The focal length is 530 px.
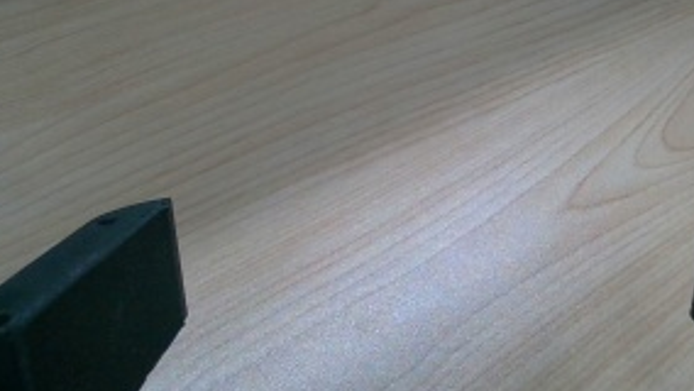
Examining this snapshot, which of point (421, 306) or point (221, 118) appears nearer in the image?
point (421, 306)

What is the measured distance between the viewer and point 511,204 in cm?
17.9

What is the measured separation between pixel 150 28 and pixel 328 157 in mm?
147

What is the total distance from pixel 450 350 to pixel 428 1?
0.691ft

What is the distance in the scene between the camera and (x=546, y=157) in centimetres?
19.4

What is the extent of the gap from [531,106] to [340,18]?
0.118m

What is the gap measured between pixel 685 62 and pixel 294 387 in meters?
0.224

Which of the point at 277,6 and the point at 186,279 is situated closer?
the point at 186,279

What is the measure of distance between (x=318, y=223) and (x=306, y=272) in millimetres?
20

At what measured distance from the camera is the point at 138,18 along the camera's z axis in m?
0.293

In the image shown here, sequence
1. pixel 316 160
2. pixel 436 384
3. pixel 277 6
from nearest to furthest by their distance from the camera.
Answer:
pixel 436 384 → pixel 316 160 → pixel 277 6

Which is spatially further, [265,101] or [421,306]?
[265,101]

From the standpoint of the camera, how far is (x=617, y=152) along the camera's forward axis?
19.4 centimetres

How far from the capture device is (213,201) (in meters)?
0.189

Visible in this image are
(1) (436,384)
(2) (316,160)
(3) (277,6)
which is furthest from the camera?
(3) (277,6)

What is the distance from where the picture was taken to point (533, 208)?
177mm

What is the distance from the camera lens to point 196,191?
0.194m

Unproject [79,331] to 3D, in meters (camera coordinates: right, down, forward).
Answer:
(-0.033, 0.017, 0.069)

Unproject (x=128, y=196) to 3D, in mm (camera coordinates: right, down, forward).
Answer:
(-78, 0, 195)

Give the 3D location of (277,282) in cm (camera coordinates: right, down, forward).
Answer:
(-2.1, 2.6, 16.3)

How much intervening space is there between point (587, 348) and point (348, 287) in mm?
69

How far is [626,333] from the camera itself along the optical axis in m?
0.142

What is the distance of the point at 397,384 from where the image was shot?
13.7cm
